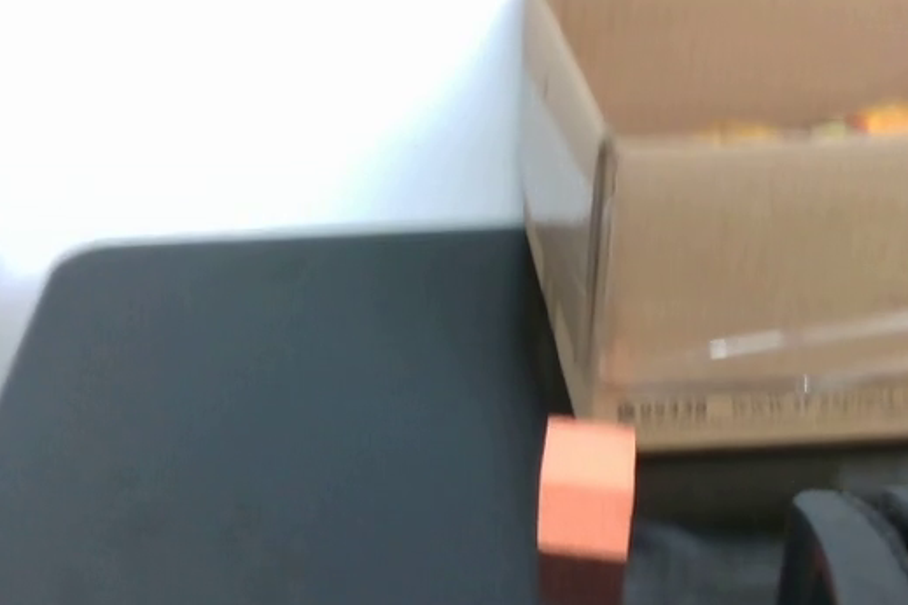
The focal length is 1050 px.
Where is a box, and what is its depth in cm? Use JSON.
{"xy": [795, 291], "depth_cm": 43.8}
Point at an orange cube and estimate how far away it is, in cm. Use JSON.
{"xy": [585, 514], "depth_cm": 42.8}
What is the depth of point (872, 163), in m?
0.407
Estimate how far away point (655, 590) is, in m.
0.420
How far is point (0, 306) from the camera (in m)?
0.668
